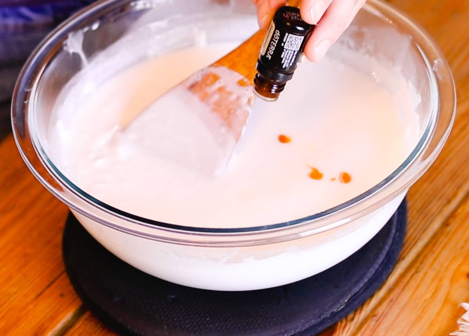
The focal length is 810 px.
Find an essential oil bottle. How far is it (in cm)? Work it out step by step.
Position in the image: (280, 52)
Endpoints: (263, 99), (296, 8)
Span in the image = sqrt((296 - 263)**2 + (99 - 8)**2) = 97 px
Actual span ~ 6.0 cm
Depth = focal length * actual span / span in the image = 810 * 6.0 / 97 = 50.1 cm
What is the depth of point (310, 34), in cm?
50.3
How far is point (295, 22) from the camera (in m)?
0.492
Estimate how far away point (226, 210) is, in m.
0.535
